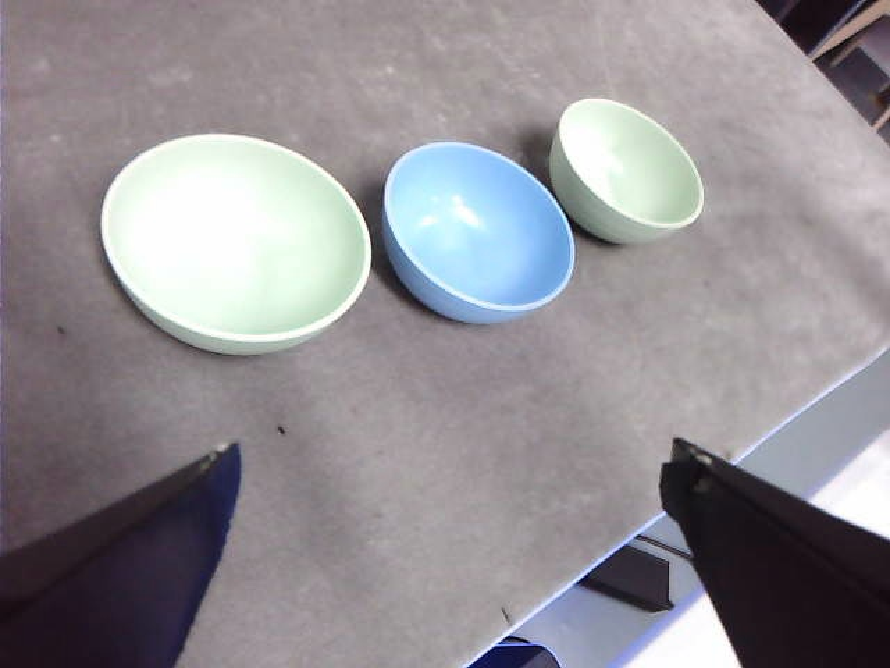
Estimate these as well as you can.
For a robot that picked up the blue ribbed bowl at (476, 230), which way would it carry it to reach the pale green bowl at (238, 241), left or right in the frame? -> left
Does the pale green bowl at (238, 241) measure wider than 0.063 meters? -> Yes.
